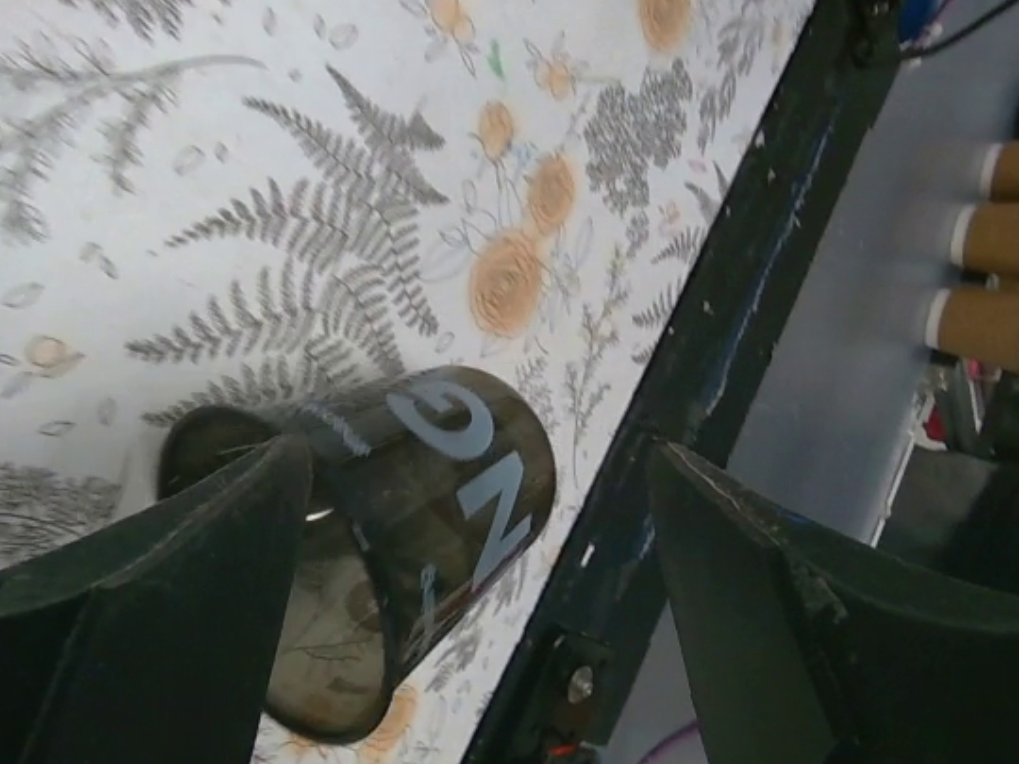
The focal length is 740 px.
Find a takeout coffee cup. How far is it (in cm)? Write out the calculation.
Location: (1004, 329)
Opposite edges: (988, 365), (1005, 292)
Span in the image = sqrt((1005 - 988)**2 + (365 - 292)**2) = 75 px
True span ~ 7.4 cm
Distance from the camera = focal length * true span / span in the image = 740 * 7.4 / 75 = 73.0 cm
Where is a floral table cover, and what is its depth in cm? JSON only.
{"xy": [229, 155], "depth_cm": 19.7}
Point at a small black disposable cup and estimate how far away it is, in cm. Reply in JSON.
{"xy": [434, 461], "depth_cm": 18.0}
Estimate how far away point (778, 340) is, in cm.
48.1
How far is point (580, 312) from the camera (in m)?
0.32
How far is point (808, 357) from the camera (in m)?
0.53
